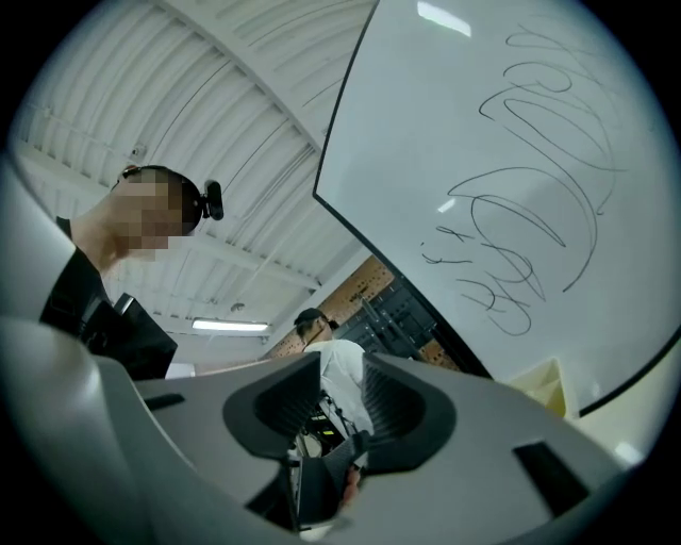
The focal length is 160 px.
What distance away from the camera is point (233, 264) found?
74.20 inches

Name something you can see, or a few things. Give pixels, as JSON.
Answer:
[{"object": "box", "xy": [538, 383]}]

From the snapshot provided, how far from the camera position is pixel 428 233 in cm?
26.0

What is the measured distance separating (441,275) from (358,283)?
2.427m

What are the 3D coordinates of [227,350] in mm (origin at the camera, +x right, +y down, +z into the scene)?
(-2224, 1608, 2627)

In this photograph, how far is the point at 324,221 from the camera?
7.414 feet

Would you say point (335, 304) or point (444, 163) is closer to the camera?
point (444, 163)

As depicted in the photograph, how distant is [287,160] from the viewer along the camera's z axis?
140.6 centimetres

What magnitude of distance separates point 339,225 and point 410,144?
89.85 inches

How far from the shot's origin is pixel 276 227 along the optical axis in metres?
1.897

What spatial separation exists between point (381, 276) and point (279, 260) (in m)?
1.602

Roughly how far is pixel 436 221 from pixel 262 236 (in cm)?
201.8

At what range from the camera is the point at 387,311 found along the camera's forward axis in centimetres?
155.0

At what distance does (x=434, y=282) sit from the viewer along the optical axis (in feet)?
0.873

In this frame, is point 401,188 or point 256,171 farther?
point 256,171

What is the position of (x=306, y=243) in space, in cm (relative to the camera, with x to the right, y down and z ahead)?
(-47.7, -41.5, 238.4)

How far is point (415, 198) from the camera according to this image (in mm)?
265

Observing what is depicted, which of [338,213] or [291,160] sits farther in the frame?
[291,160]
